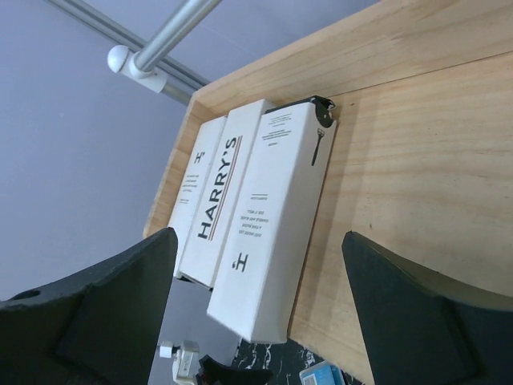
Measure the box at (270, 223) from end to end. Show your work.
Real size: about 16.6 cm
Endpoints: (243, 337), (299, 102)
Apparent size = sqrt((299 - 243)^2 + (337 - 102)^2) = 242 px
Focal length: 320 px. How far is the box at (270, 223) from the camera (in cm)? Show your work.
Distance = focal length * real size / apparent size = 320 * 16.6 / 242 = 22.0 cm
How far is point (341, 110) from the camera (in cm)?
24.3
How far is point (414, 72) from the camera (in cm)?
19.7
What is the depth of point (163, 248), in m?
0.131
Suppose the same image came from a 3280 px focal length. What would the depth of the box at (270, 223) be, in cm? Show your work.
Distance = focal length * real size / apparent size = 3280 * 16.6 / 242 = 225.0 cm
